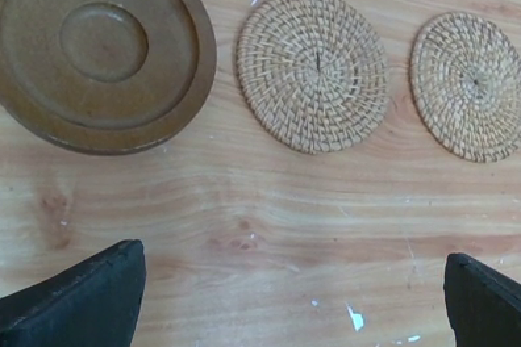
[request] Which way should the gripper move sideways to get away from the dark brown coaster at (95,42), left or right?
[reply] Right.
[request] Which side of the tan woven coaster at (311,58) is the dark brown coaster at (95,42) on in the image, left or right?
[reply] Left.
